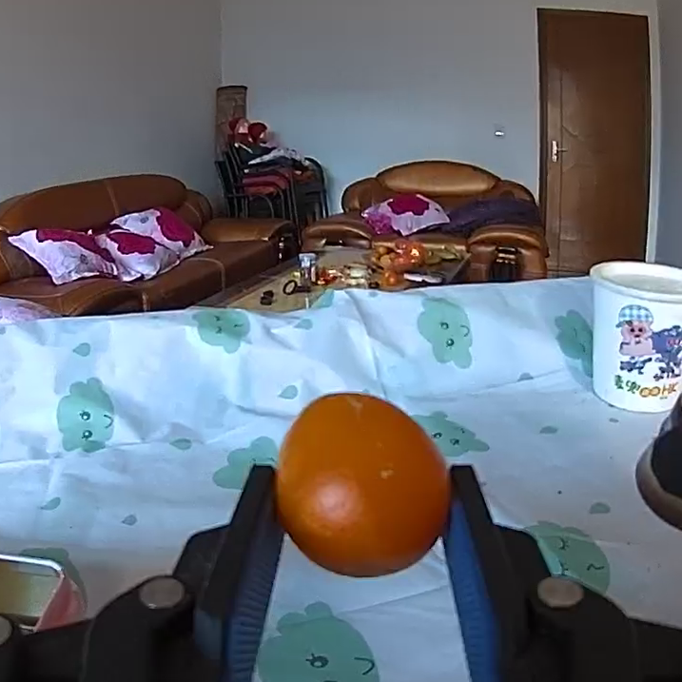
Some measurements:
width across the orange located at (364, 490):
3.3 centimetres
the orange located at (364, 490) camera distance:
10.0 centimetres
